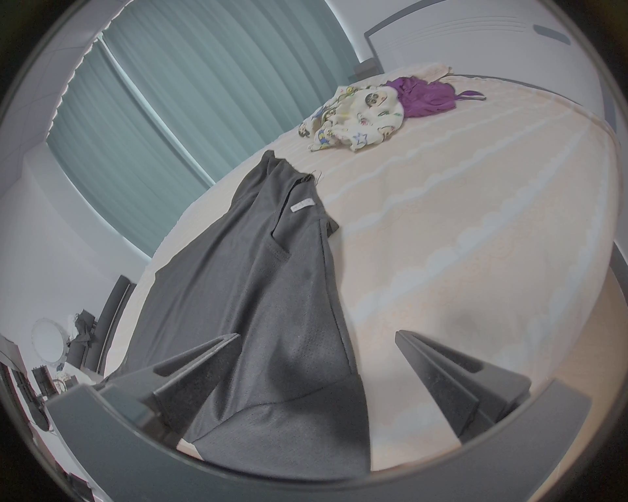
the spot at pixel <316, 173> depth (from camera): 0.288 m
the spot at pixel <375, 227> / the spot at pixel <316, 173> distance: 0.190 m
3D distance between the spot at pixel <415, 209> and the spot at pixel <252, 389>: 0.200 m
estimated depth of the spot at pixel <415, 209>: 0.138 m
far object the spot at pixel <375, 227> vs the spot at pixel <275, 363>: The spot at pixel <375, 227>
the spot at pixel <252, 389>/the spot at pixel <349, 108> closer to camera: The spot at pixel <252, 389>
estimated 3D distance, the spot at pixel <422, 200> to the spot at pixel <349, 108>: 0.325 m
